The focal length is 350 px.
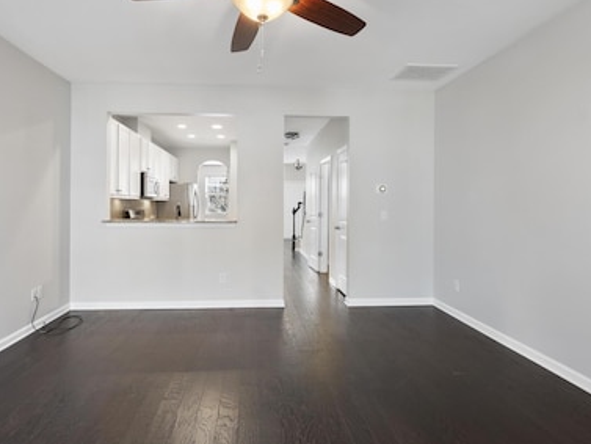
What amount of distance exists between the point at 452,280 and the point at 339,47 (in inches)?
104

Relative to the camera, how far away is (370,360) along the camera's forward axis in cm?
280

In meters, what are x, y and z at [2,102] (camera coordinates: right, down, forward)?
(-2.33, -0.95, 2.50)

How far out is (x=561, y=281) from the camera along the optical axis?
8.52 feet

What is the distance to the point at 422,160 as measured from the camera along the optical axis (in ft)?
13.5

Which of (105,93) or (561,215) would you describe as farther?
(105,93)

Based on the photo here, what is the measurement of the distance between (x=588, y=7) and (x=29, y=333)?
4.87 meters

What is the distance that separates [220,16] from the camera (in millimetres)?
2242

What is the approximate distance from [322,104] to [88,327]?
3308 mm

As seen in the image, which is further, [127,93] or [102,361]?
[127,93]

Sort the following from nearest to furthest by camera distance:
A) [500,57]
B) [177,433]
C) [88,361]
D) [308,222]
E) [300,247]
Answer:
[177,433] → [88,361] → [500,57] → [308,222] → [300,247]

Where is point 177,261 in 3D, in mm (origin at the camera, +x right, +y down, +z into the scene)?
(-1334, 418, 3797)

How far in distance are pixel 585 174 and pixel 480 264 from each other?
1262 mm

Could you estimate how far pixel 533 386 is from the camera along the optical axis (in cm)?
249

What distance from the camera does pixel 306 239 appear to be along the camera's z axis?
7521mm

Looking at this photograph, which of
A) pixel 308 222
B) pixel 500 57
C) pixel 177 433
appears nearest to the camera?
pixel 177 433

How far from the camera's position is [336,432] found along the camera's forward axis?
1933 millimetres

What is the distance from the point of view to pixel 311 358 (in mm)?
2774

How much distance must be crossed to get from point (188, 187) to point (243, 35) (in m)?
4.65

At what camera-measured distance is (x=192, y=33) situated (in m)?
2.47

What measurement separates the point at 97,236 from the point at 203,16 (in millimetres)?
2603

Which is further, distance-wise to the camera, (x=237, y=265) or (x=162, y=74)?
(x=237, y=265)

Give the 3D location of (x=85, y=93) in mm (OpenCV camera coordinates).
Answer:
(-2295, -1405, 3494)
